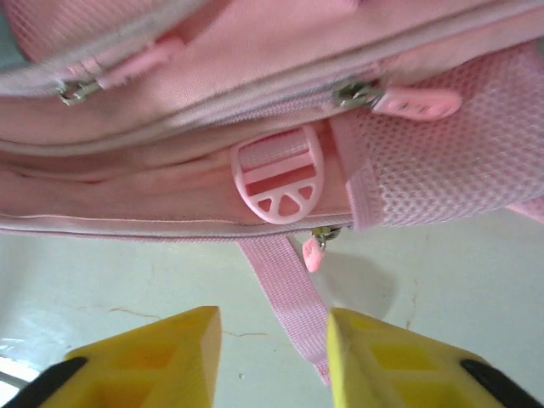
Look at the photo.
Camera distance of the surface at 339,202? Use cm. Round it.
approx. 12 cm
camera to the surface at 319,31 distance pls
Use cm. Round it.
approx. 11 cm
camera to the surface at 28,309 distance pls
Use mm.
approx. 212 mm
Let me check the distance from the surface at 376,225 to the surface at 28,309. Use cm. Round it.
approx. 22 cm
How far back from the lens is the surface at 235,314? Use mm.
approx. 193 mm
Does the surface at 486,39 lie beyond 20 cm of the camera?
no
